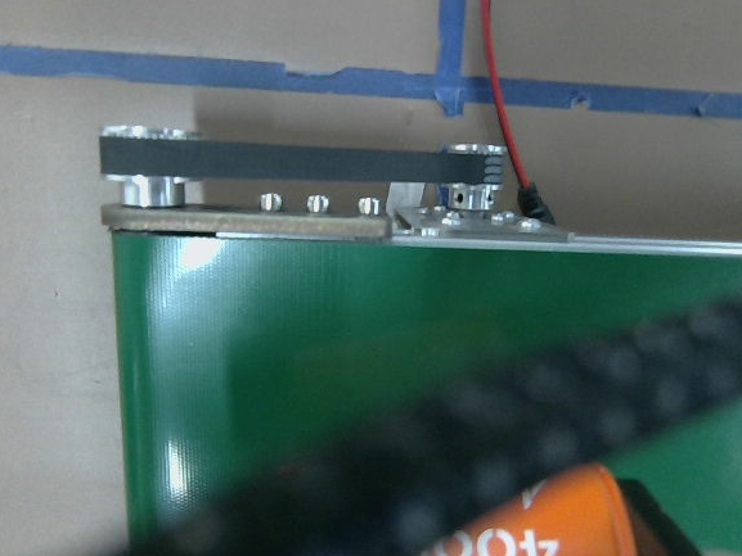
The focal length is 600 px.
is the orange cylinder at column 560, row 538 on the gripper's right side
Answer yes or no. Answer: Yes.
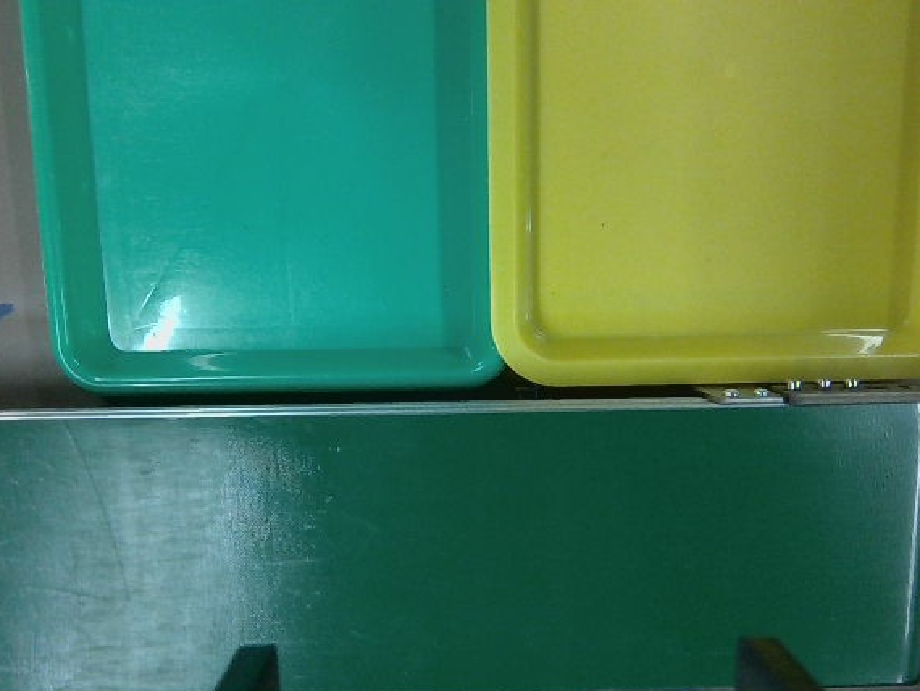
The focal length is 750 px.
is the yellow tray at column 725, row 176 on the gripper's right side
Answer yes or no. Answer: Yes.
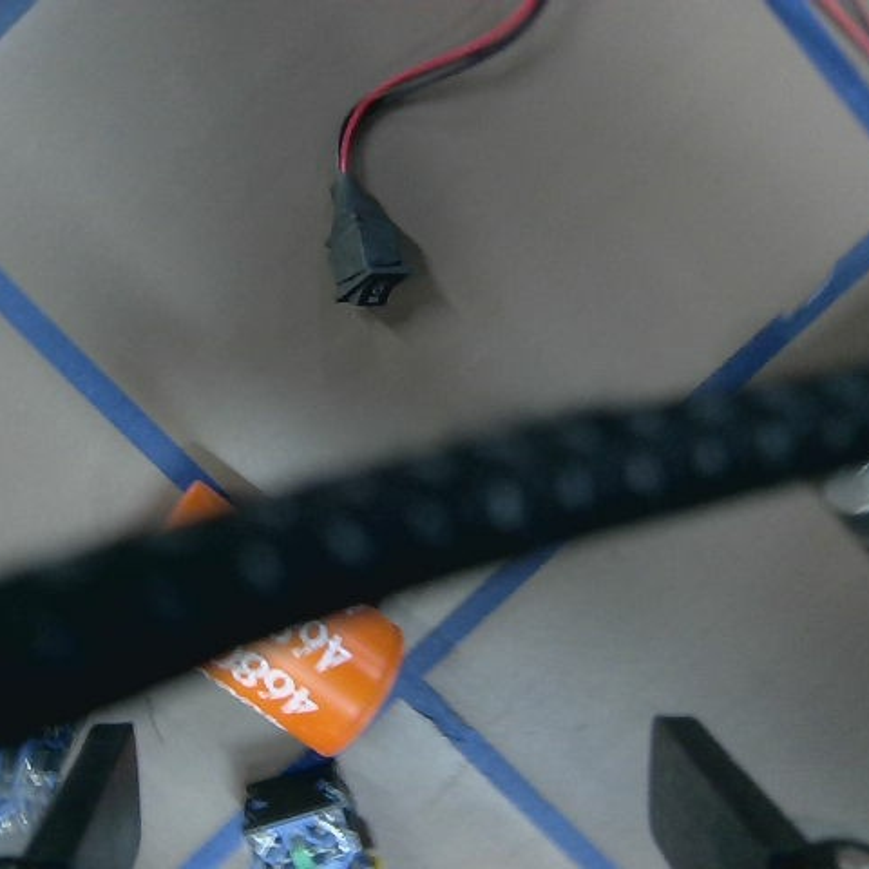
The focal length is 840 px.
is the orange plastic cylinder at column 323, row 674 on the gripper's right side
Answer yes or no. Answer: No.
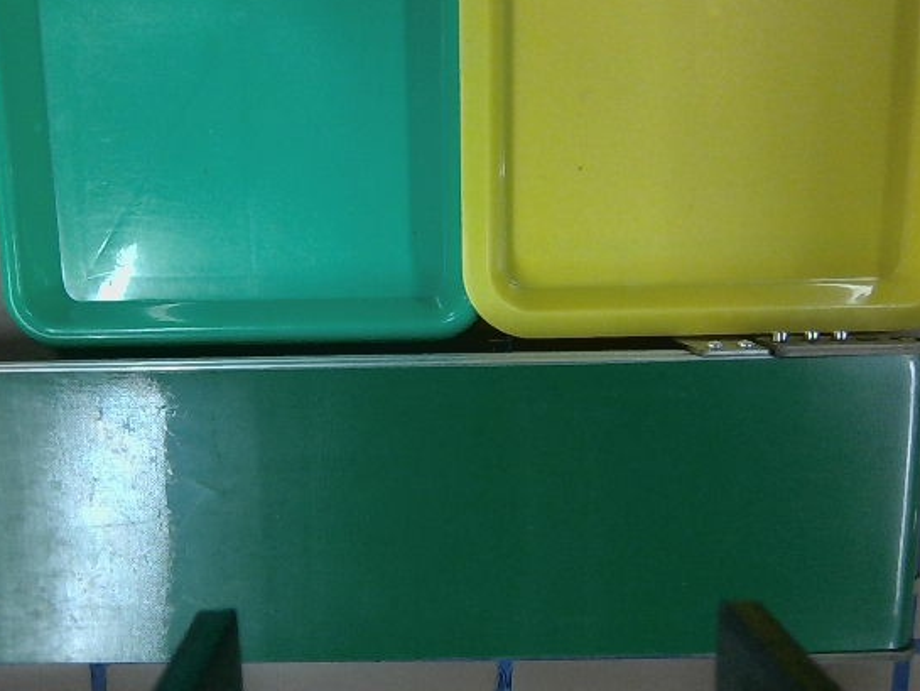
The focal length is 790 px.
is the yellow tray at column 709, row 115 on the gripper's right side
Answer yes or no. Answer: Yes.
